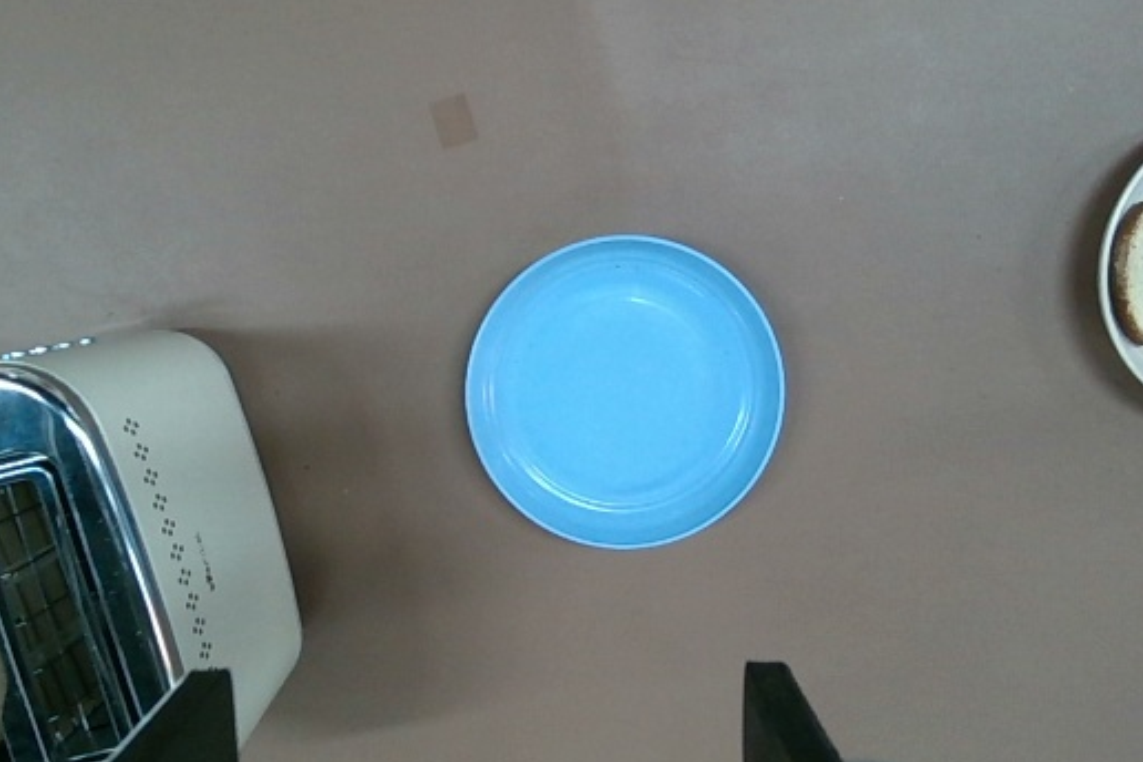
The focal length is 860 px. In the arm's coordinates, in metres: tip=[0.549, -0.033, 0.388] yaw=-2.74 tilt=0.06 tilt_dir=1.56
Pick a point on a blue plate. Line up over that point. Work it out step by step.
Blue plate: pixel (623, 384)
Going straight down, the gripper lands at: (548, 371)
Offset right in the image ≈ 0.048 m
Offset up in the image ≈ -0.010 m
Image right, in the arm's axes = (cos(yaw), sin(yaw)) = (cos(-2.74), sin(-2.74)) = (-0.920, -0.391)
Image up, in the arm's axes = (-sin(yaw), cos(yaw)) = (0.391, -0.920)
Move = offset right × image right + offset up × image up = 0.048 × (-0.920, -0.391) + (-0.010) × (0.391, -0.920) = (-0.048, -0.010) m
Target = tip + move = (0.549, -0.033) + (-0.048, -0.010) = (0.501, -0.043) m
Length of the move = √((-0.048)² + (-0.010)²) = 0.049 m
Lined up already (within 0.02 m)? 0.049 ≥ 0.02, so no
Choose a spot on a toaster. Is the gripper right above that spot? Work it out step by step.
Toaster: pixel (87, 472)
Going straight down, the gripper lands at: (548, 371)
Offset right in the image ≈ -0.202 m
Offset up in the image ≈ -0.015 m
Image right, in the arm's axes = (cos(yaw), sin(yaw)) = (cos(-2.74), sin(-2.74)) = (-0.920, -0.391)
Image up, in the arm's axes = (-sin(yaw), cos(yaw)) = (0.391, -0.920)
Move = offset right × image right + offset up × image up = -0.202 × (-0.920, -0.391) + (-0.015) × (0.391, -0.920) = (0.180, 0.093) m
Target = tip + move = (0.549, -0.033) + (0.180, 0.093) = (0.729, 0.060) m
Length of the move = √(0.180² + 0.093²) = 0.203 m
Lined up (within 0.02 m)? 0.203 ≥ 0.02, so no
